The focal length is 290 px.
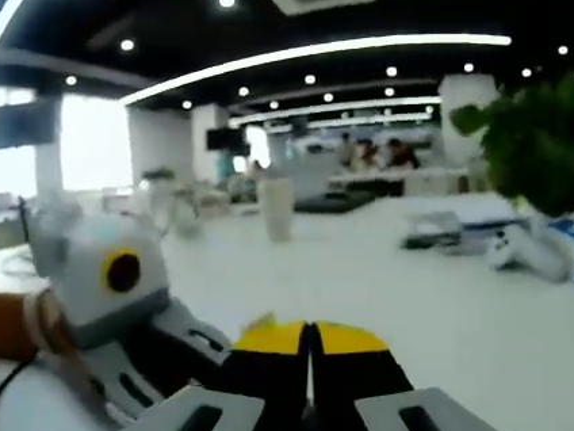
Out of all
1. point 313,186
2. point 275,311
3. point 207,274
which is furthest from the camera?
point 313,186

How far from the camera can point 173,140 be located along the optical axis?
19.064 feet

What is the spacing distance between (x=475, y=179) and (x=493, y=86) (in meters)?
4.563

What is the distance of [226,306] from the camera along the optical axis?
0.326m

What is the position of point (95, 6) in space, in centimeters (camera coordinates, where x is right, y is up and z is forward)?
(-220.4, 223.1, 201.4)

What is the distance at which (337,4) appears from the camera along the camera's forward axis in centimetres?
238.2

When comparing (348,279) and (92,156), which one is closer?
(348,279)

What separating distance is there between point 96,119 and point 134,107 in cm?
95.2

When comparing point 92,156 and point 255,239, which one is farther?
point 92,156

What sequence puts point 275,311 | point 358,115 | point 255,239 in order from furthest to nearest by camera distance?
point 358,115, point 255,239, point 275,311

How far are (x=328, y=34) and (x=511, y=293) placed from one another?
4.274m

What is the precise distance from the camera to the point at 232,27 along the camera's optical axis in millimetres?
3173

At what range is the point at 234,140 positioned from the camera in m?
4.338

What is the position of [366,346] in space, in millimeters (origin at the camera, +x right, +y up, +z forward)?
(26, -46, 89)

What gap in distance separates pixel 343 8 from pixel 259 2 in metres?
1.063

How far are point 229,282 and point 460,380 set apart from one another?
324 mm

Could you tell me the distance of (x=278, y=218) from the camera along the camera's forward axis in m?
0.607

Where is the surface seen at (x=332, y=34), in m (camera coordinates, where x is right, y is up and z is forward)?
(0.632, 2.610, 3.549)

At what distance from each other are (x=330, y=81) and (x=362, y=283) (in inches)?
223.52

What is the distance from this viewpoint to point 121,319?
0.474 ft

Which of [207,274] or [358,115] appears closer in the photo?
[207,274]

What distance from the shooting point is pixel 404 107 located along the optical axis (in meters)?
5.000

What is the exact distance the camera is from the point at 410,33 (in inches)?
130.56
